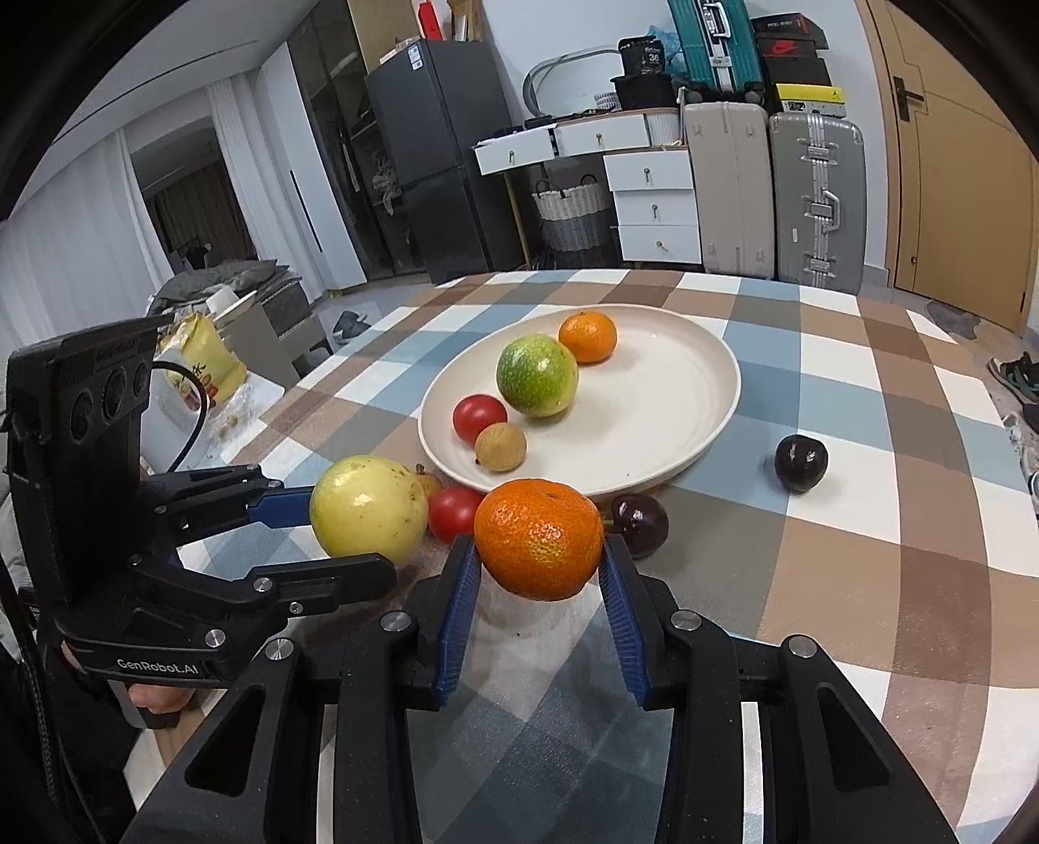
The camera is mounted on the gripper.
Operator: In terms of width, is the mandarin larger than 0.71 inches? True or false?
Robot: True
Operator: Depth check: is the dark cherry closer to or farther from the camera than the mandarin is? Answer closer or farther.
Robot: Farther
